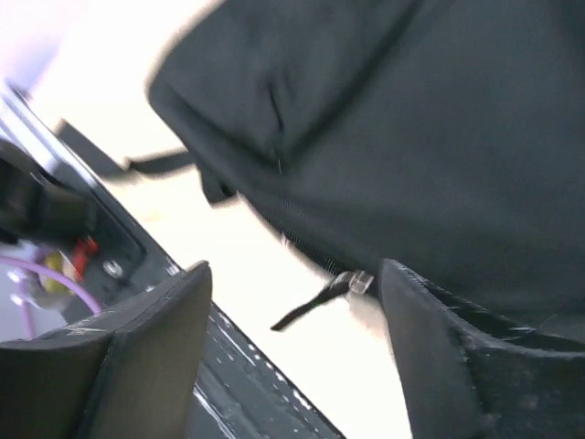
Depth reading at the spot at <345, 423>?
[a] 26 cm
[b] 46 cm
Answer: a
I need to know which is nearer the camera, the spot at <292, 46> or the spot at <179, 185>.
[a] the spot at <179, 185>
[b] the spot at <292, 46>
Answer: b
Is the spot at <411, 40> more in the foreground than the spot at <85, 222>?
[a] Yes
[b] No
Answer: a
